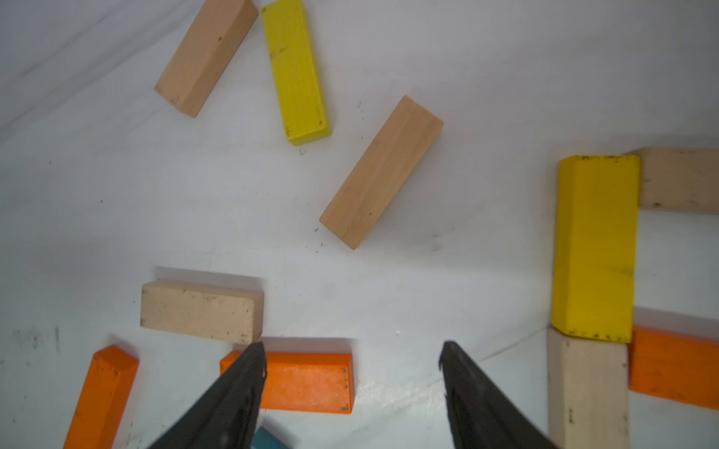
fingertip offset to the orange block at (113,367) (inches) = left 7, down 3 and forward 2
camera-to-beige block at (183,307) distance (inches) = 7
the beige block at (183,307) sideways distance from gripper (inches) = left 5
